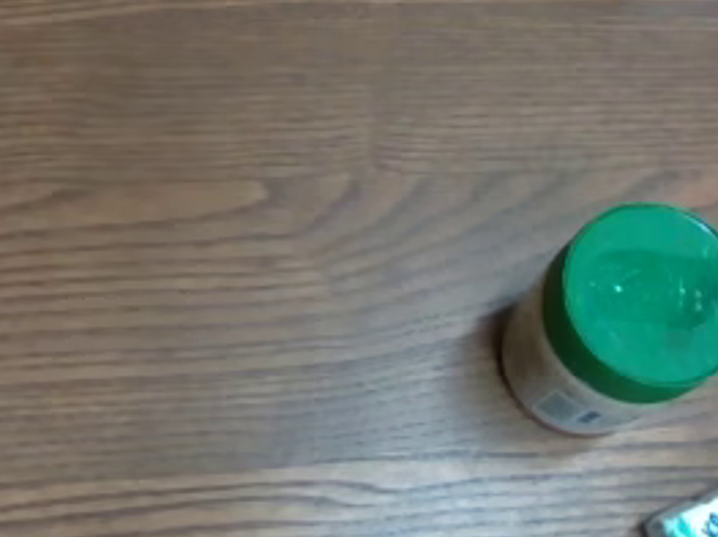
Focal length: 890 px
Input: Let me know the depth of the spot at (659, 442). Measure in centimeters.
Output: I'd estimate 36 centimeters.
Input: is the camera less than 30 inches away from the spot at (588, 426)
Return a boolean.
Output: True
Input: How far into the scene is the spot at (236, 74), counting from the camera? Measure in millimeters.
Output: I'd estimate 402 millimeters.
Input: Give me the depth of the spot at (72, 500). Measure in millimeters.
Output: 330 millimeters from the camera.
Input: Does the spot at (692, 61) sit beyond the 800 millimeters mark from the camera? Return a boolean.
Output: False
